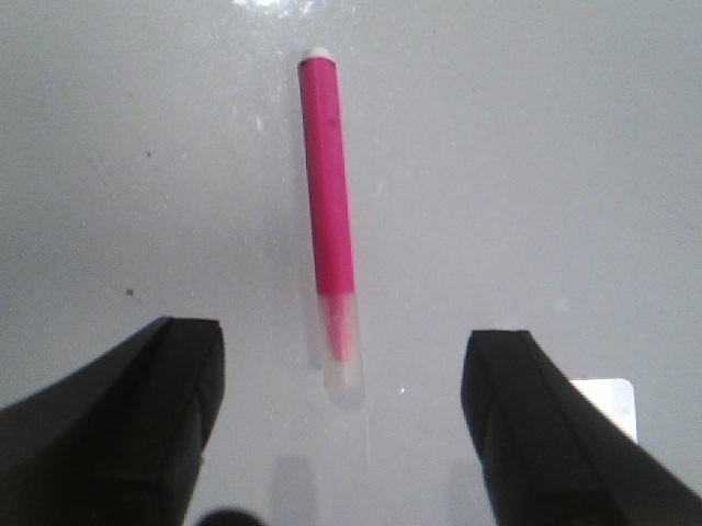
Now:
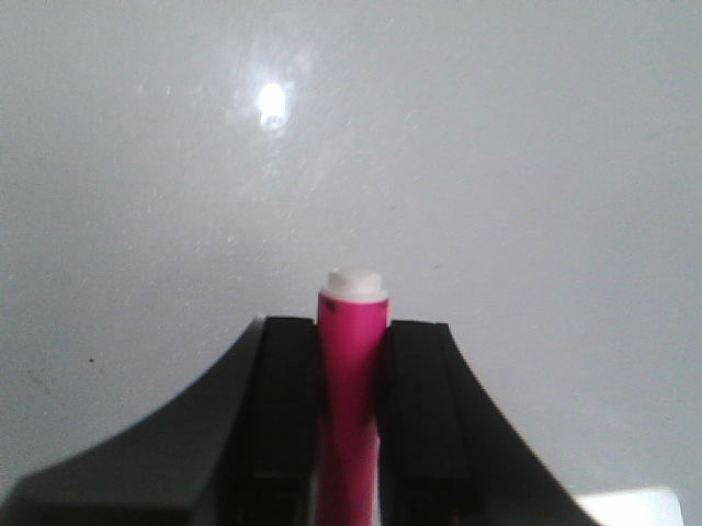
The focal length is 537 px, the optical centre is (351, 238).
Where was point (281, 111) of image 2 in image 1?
out of view
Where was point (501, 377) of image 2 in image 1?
[524, 198]
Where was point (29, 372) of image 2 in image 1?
[93, 166]
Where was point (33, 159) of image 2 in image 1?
out of view
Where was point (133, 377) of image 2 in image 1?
[190, 177]
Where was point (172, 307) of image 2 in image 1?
[226, 116]
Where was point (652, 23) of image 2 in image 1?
out of view
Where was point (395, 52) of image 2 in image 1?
out of view
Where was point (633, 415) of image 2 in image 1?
[636, 237]
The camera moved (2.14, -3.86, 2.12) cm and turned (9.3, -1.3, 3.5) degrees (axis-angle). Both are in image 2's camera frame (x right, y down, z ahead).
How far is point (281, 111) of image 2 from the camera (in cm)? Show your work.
Match in image 1: out of view, so can't triangulate
Depth by eye: about 23.5 cm
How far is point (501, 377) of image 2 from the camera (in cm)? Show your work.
Match in image 1: (524, 198)
Lens distortion: small
Without the rotation = (524, 198) rotated by (-9.3, 1.3, -3.5) degrees = (537, 274)
Disparity in y = 274 - 377 = -103 px
Pixels from centre = 274 - 238 = 36 px
Depth = (focal length * move down - pixels from centre * move ahead) / disparity = (537 * (-3.86) - 36 * 2.12) / (-103) = (-2072.82 - 76.32) / (-103) = -2149.14 / (-103) = 20.9 cm
